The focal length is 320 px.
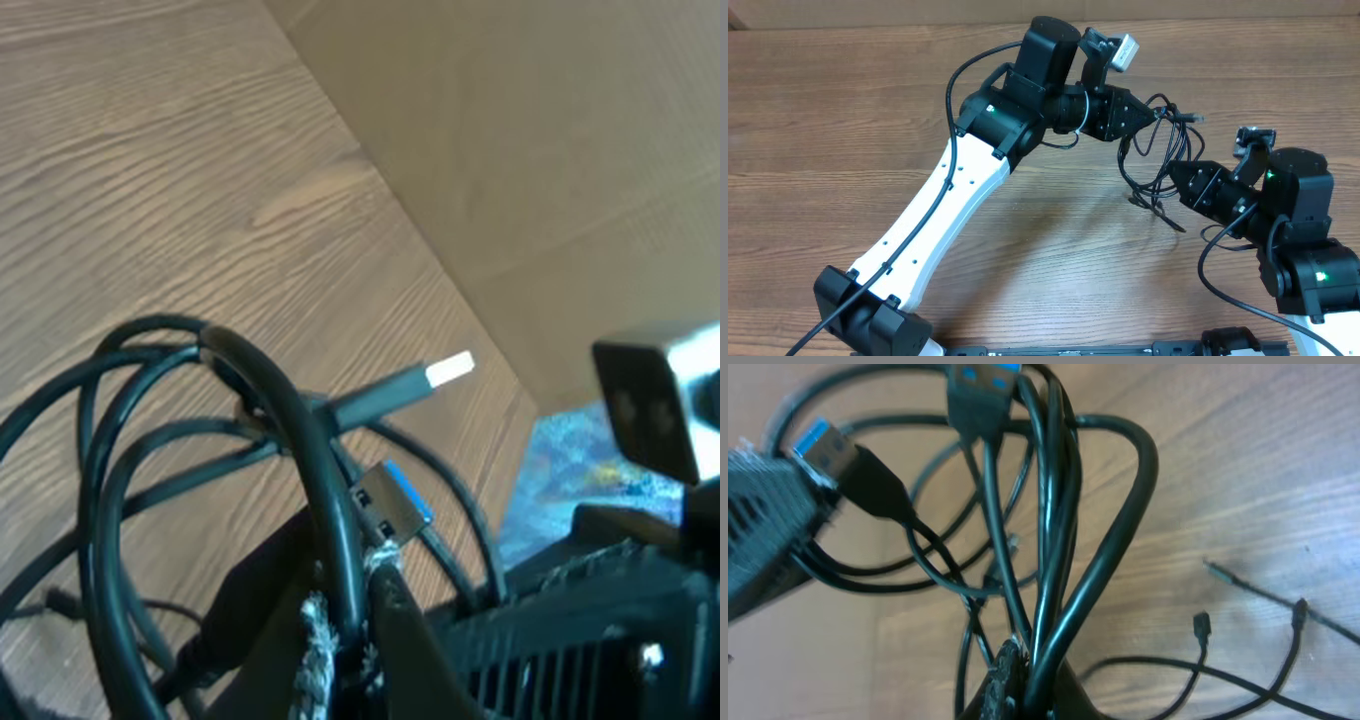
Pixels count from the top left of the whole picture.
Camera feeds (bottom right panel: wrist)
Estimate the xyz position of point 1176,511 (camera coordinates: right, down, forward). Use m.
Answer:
(0.153, -0.033, 0.362)

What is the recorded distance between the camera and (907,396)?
65.1 cm

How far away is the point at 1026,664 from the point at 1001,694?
0.052 ft

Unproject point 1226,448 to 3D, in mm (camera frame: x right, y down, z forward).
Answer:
(196, -97, 335)

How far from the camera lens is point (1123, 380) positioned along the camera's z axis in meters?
0.45

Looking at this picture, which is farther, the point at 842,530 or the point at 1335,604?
the point at 842,530

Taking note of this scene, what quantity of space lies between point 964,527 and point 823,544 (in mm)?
515

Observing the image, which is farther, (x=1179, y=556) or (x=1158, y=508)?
(x=1158, y=508)

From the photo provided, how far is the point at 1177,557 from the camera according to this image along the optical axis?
35.1cm

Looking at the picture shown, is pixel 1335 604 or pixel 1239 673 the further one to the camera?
pixel 1239 673

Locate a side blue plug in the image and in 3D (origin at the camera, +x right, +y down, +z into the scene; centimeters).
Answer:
(826, 448), at (-6.4, -2.8, 9.5)

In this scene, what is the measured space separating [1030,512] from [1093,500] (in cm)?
12.9

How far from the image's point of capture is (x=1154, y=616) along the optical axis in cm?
35.8

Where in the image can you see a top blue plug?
[983, 382]

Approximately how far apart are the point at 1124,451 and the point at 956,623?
0.46 m

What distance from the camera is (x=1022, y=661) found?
0.08 m

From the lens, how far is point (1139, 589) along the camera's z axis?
37.6 cm

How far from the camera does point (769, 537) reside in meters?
0.10

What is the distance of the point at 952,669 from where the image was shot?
24.55 inches
